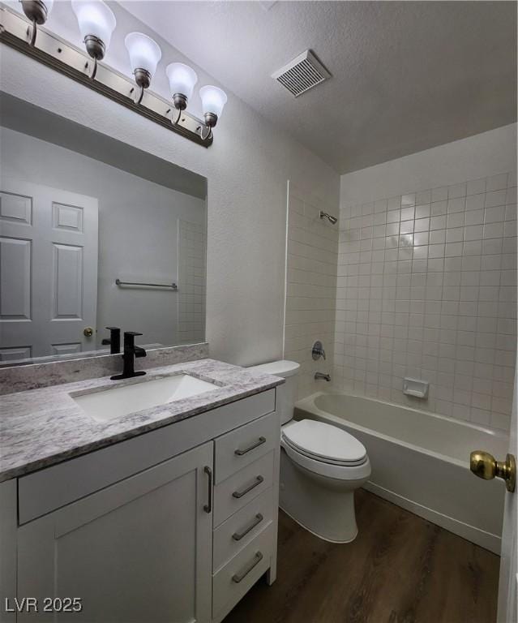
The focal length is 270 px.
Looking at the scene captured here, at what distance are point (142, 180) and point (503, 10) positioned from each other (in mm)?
1582

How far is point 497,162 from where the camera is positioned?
180cm

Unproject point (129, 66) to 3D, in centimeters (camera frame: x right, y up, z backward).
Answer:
(-53, 100, -111)

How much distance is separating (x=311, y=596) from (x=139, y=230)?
1723mm

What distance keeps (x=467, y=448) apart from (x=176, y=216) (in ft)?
7.66

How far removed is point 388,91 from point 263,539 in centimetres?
226

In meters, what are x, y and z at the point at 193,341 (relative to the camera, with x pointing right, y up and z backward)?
(-0.34, -0.15, -1.42)

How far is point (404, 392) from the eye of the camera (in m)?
2.14

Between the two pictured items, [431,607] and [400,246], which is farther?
[400,246]

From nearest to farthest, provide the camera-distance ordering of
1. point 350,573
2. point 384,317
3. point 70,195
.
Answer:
point 70,195, point 350,573, point 384,317

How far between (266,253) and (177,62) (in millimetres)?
1034

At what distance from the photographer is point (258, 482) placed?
1.04m

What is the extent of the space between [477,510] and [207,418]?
158 cm

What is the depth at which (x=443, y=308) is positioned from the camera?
6.58ft

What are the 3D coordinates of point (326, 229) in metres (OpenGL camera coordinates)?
(0.58, 0.71, -2.37)

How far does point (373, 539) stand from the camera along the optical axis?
1.43 meters

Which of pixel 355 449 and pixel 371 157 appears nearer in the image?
pixel 355 449

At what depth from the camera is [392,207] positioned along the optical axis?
2.23 metres

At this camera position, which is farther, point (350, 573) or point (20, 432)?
point (350, 573)

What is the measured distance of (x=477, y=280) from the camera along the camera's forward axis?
1.88 m

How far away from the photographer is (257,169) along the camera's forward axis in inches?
67.5

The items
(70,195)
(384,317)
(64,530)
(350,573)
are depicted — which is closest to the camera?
(64,530)

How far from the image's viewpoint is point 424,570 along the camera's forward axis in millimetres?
1267
